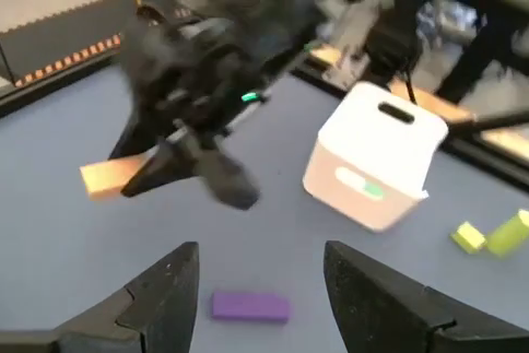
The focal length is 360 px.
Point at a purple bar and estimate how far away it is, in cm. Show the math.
Position in the image: (243, 306)
Endpoints: (212, 304), (289, 308)
Size in pixels = sqrt((289 - 212)**2 + (308 - 304)**2) = 77 px
Actual size ~ 7.5 cm
Distance = focal length * actual size / size in pixels = 360 * 7.5 / 77 = 35.1 cm
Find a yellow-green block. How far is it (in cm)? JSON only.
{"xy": [467, 236], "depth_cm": 45.1}
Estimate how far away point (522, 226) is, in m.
0.422
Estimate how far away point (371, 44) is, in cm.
57.1
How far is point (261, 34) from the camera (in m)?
0.218
